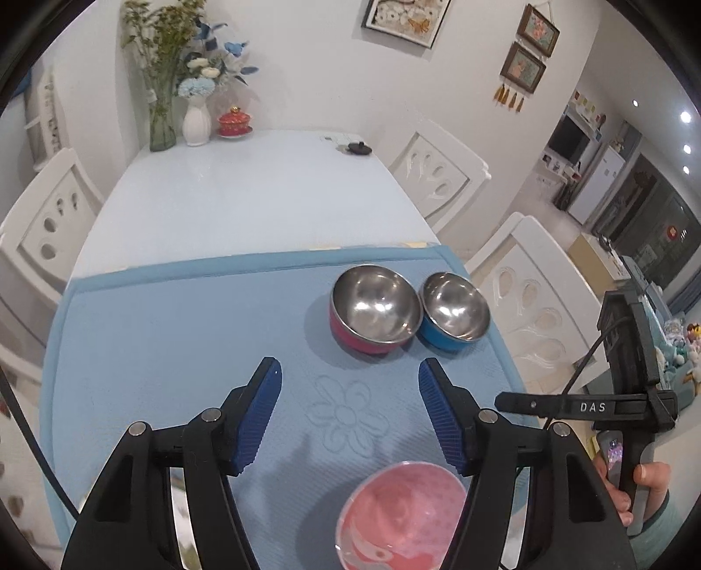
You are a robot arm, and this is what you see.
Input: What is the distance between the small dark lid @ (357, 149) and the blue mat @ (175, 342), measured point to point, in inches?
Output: approx 28.5 in
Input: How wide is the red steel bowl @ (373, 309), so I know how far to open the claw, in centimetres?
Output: That'd be about 11.5 cm.
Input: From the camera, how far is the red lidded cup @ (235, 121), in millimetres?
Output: Estimated at 622 mm.
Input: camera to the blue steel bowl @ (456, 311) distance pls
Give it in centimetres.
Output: About 38.8 cm.
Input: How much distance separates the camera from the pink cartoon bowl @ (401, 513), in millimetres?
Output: About 224 mm from the camera.
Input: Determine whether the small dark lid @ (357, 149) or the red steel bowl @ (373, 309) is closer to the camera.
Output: The red steel bowl, I think.
